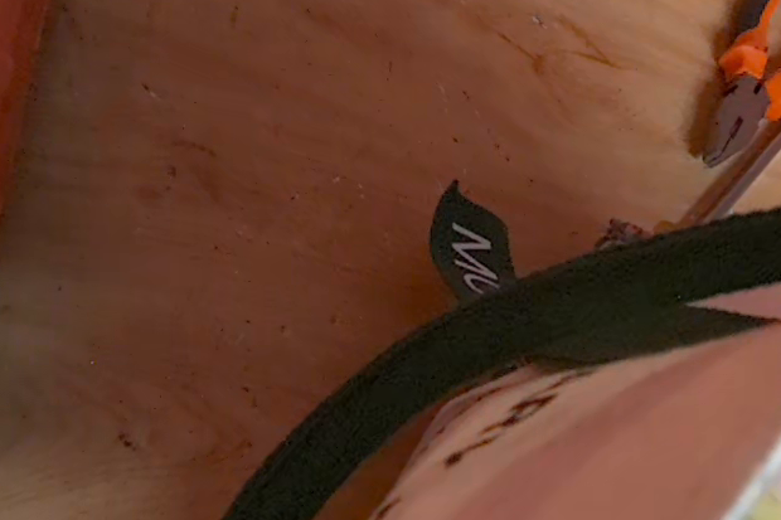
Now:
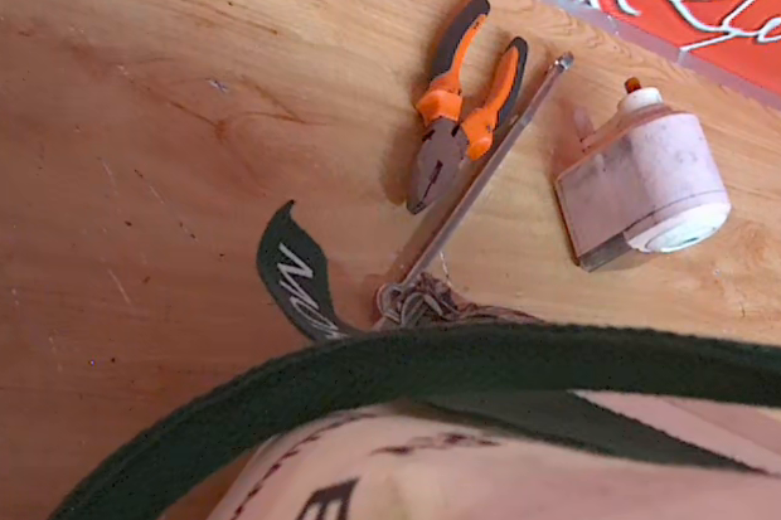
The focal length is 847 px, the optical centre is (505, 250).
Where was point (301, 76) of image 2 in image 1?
[614, 20]
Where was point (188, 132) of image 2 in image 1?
[510, 62]
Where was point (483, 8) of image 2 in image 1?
out of view
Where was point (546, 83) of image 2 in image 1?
out of view
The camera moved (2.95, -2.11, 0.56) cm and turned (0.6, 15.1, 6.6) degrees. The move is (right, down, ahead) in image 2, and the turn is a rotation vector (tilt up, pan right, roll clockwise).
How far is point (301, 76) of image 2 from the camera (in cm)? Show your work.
In image 1: (614, 20)
Lens distortion: small, but non-square pixels can throw off triangulation
Depth by eye ≈ 40.4 cm
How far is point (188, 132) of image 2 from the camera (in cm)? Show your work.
In image 1: (510, 62)
Lens distortion: small, but non-square pixels can throw off triangulation
Depth by eye ≈ 35.0 cm
